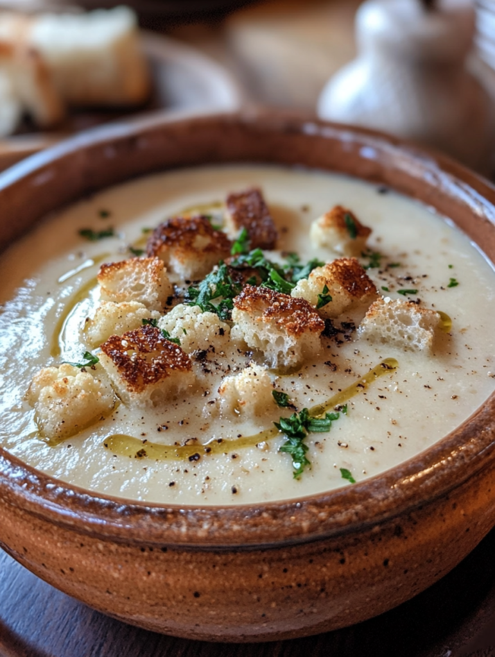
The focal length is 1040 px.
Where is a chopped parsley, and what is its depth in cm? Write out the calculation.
Location: (300, 433)
Endpoints: (294, 477), (311, 416)
Size in the image = √((311 - 294)² + (477 - 416)²) = 63 px
Real size ≈ 1.6 cm
Distance from the camera = focal length × real size / size in the image = 1040 × 1.6 / 63 = 26.4 cm
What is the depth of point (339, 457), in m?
0.259
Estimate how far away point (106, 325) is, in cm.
29.3
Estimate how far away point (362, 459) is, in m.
0.258
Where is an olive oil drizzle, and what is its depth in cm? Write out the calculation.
Location: (241, 443)
Endpoints: (113, 453), (397, 366)
Size in the image = √((397 - 113)² + (453 - 366)²) = 297 px
Real size ≈ 7.6 cm
Distance from the camera = focal length × real size / size in the image = 1040 × 7.6 / 297 = 26.6 cm
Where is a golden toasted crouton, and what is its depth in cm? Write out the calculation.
Location: (146, 366)
Endpoints: (101, 348), (191, 385)
Size in the image = √((191 - 101)² + (385 - 348)²) = 97 px
Real size ≈ 2.6 cm
Distance from the camera = focal length × real size / size in the image = 1040 × 2.6 / 97 = 27.9 cm
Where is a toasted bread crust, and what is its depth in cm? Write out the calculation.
Location: (279, 310)
Endpoints: (238, 295), (324, 326)
Size in the image = √((324 - 238)² + (326 - 295)²) = 91 px
Real size ≈ 2.5 cm
Distance from the camera = focal length × real size / size in the image = 1040 × 2.5 / 91 = 28.6 cm
